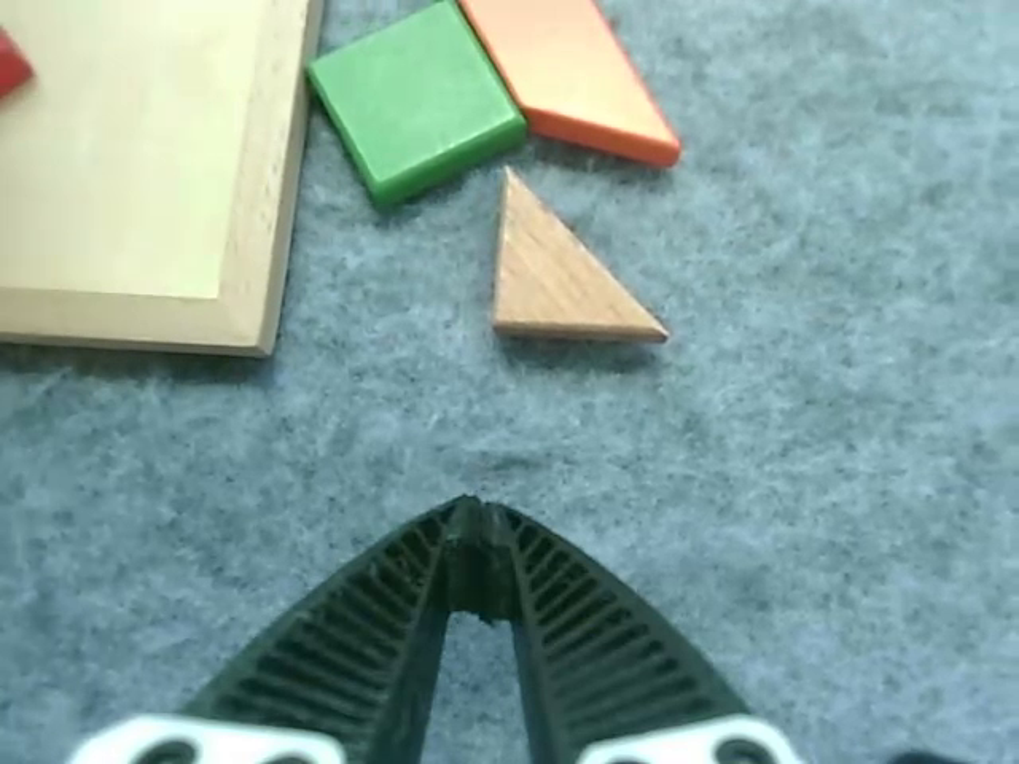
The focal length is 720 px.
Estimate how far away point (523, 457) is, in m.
0.15
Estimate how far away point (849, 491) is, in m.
0.14
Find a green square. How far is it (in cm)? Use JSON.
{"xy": [419, 104], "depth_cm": 15.3}
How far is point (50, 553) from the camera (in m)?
0.14
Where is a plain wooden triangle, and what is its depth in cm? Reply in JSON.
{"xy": [553, 287], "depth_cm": 14.4}
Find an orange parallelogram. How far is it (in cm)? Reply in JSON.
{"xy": [575, 83], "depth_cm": 15.4}
